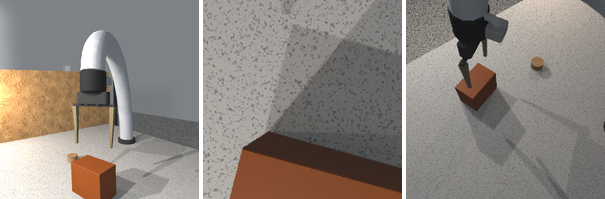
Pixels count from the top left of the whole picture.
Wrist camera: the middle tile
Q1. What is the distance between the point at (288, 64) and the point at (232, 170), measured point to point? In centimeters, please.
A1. 9

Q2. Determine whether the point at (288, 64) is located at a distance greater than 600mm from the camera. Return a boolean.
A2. false

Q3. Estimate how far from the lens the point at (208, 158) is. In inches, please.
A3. 12

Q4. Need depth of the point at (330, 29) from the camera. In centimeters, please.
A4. 29

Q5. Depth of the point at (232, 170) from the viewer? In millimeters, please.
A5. 299

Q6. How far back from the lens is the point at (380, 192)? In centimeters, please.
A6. 21

